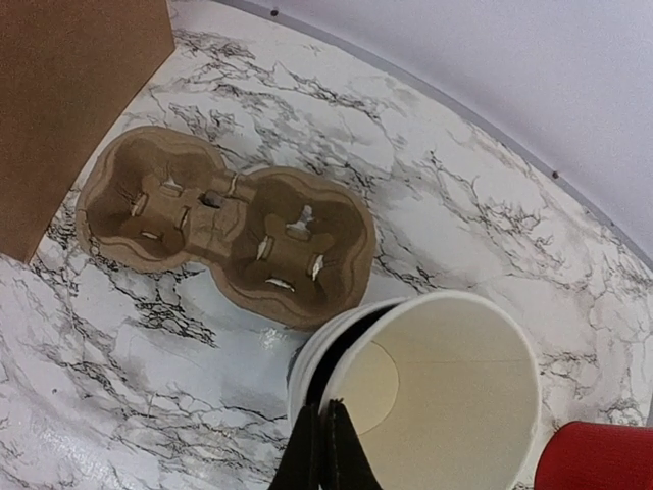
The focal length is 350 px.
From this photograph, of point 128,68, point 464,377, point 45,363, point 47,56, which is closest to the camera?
point 464,377

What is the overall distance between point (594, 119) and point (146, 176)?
453 mm

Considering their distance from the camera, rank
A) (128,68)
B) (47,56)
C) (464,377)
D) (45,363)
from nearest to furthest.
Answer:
(464,377) < (47,56) < (45,363) < (128,68)

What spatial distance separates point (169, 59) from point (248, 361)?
0.993ft

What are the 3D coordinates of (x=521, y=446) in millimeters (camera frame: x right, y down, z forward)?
(80, 81, 107)

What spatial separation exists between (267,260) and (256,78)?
18.6 cm

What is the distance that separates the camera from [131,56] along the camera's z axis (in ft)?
0.833

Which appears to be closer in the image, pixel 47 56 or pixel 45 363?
pixel 47 56

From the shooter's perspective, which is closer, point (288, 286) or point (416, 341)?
point (416, 341)

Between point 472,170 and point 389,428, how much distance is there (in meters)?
0.271

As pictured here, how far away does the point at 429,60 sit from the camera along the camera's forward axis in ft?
1.140

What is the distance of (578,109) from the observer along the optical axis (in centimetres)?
29.1

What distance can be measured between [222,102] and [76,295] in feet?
0.704

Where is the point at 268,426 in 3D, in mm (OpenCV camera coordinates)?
(-36, 136, 234)

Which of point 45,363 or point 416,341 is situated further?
point 45,363

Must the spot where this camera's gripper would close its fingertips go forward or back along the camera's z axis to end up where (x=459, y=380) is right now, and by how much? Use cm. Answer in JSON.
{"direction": "forward", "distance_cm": 4.9}

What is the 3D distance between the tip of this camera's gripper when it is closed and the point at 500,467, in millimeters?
81

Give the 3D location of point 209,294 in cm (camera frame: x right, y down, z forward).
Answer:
(-8.2, 3.9, 25.5)

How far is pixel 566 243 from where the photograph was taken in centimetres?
33.6

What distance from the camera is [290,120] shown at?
12.27 inches

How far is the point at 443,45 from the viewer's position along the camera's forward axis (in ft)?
1.054

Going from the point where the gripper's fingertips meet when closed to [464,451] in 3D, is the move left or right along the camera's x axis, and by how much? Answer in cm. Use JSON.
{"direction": "right", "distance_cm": 6.1}

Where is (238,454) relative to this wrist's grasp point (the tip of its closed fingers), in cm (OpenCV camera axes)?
(-6.0, 10.5, 13.0)

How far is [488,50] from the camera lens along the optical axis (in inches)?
11.72

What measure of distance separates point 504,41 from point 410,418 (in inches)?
13.47

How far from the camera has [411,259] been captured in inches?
11.54

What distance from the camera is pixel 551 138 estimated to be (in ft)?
1.132
